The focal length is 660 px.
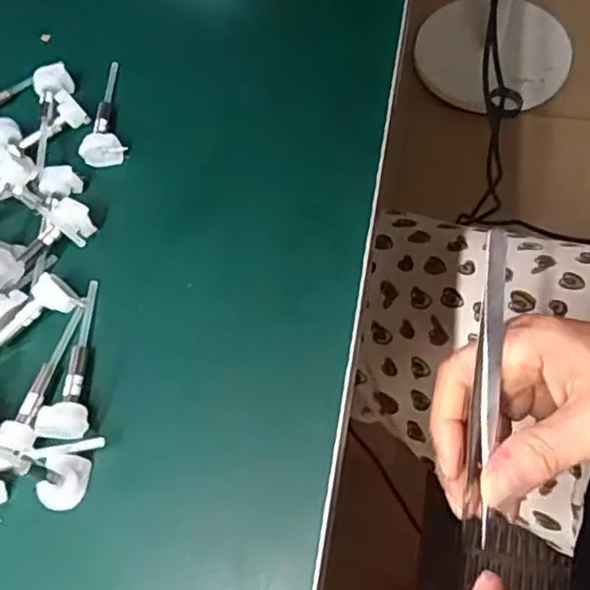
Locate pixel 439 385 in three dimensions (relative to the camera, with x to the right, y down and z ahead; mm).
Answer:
(63, 38, 287)

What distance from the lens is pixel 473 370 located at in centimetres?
28.5

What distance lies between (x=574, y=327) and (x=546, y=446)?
54mm

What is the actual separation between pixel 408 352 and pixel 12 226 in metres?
0.31

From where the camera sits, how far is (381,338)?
1.756 ft

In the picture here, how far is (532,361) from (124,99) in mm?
236

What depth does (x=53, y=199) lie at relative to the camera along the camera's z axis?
0.31 meters

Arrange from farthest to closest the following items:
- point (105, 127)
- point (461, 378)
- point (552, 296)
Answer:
point (552, 296) > point (105, 127) > point (461, 378)

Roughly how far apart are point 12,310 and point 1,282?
1.4cm

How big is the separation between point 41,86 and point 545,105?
0.95 meters

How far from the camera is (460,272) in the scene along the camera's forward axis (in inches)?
20.04

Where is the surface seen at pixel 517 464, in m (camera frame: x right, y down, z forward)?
(0.091, 0.067, 0.271)

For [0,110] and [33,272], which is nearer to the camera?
[33,272]

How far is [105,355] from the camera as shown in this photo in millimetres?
289

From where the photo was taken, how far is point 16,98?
0.34 meters

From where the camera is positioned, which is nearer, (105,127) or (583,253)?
(105,127)

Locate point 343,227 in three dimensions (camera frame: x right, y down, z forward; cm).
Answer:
(2.8, -3.9, 36.6)

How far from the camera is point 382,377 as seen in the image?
53.8 centimetres

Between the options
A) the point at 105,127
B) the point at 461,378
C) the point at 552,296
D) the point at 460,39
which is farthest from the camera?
the point at 460,39

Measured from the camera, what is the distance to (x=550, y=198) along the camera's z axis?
3.659 ft

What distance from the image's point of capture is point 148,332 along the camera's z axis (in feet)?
1.00

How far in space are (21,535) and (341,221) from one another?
20.8 cm
